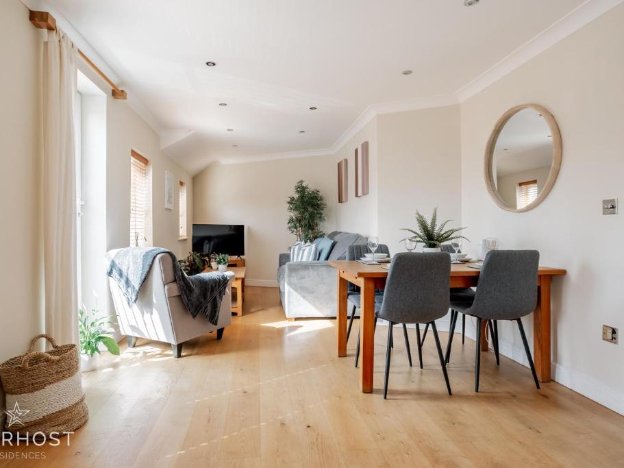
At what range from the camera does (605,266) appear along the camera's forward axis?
7.74ft

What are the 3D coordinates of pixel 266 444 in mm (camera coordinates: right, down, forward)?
(-221, 1023, 1868)

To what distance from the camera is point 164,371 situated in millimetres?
2805

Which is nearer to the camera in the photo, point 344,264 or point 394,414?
point 394,414

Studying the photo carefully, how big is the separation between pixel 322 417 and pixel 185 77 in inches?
118

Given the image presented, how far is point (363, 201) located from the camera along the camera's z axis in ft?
16.5

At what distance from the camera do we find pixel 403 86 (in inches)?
150

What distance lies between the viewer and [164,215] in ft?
17.3

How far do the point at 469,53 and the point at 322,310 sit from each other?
9.69 feet

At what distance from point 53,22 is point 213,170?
201 inches

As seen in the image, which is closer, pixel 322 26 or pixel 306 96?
pixel 322 26

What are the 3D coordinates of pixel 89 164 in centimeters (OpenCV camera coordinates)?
(-189, -59, 322)

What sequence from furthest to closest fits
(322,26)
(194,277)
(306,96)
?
(306,96), (194,277), (322,26)

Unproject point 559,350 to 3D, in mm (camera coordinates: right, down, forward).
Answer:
(1701, 802, 2701)

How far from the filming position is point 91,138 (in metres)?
3.23

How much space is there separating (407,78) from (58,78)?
2.80 meters

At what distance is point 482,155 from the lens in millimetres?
3664

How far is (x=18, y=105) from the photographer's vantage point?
2.07 meters

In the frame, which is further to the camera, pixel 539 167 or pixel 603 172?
pixel 539 167

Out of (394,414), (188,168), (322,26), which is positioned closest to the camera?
(394,414)

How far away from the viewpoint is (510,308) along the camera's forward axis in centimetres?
254

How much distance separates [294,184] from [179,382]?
482 cm

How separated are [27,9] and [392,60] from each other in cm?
254
